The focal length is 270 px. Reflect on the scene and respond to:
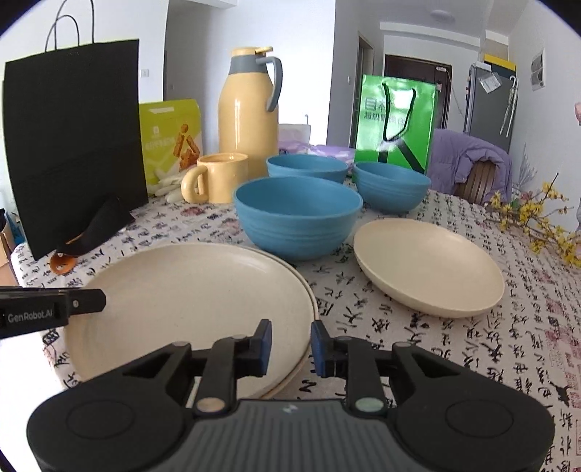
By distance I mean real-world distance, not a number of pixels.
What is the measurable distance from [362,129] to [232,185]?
34.3cm

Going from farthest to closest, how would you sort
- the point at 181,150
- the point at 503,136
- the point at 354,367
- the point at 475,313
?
the point at 503,136 > the point at 181,150 > the point at 475,313 > the point at 354,367

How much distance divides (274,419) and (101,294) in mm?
184

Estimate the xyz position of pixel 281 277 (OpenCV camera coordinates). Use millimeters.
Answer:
(-8, 13, 219)

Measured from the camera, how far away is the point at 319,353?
99 mm

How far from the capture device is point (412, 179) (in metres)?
0.49

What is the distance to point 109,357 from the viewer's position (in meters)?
0.15

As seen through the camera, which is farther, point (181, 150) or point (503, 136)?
point (503, 136)

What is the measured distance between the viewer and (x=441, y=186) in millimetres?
1053

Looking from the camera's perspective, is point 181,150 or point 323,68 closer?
point 181,150

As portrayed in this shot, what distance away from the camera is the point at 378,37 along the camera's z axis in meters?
3.16

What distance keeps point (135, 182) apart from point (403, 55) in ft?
16.80

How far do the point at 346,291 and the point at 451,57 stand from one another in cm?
516.6

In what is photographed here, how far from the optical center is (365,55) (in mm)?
3131

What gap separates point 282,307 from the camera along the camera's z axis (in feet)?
0.66

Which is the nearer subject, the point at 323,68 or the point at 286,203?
the point at 286,203

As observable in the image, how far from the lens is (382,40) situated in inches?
132.29

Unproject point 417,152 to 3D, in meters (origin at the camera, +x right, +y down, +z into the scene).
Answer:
(0.282, -0.248, 0.528)

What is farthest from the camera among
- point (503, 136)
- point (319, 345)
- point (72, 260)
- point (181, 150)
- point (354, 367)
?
point (503, 136)

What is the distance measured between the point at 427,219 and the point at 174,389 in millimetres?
515

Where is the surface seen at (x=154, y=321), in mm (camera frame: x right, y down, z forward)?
(-111, 48, 194)

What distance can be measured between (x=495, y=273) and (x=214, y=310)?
1.063 feet

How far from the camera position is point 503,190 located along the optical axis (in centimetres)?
87.3
